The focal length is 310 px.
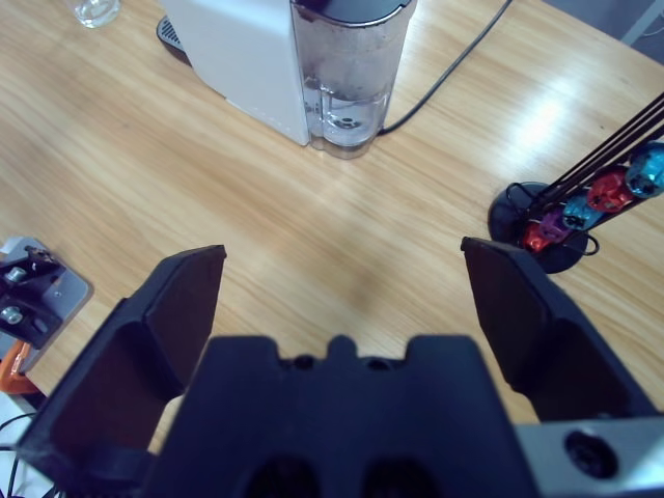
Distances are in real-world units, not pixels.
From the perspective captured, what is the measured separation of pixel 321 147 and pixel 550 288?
0.340 m

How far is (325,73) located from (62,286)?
0.343 m

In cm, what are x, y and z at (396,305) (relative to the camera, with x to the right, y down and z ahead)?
(6.0, 4.5, 32.8)

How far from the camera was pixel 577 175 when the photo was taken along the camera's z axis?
10.48 inches

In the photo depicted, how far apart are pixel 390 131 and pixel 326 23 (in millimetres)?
184

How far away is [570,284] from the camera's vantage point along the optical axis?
33.8 centimetres

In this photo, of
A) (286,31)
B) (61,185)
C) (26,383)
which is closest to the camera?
(286,31)

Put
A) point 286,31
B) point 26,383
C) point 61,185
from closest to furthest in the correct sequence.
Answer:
point 286,31 < point 26,383 < point 61,185

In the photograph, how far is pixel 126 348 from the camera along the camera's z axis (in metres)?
0.070

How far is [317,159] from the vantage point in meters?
0.376

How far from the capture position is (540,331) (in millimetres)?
74

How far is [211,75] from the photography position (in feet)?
1.212

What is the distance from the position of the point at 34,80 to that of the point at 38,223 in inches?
8.98

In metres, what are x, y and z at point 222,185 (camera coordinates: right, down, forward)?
(-0.140, -0.092, 0.365)

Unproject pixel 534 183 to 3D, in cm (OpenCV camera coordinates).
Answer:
(22.8, -9.4, 36.1)

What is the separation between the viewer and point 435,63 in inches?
16.47

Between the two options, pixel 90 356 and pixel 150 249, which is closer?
pixel 90 356

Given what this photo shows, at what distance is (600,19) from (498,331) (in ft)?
7.319

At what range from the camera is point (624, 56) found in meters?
0.429

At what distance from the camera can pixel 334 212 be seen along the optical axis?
1.172ft

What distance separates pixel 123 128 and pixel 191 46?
0.136 m

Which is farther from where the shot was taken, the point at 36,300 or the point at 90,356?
the point at 36,300
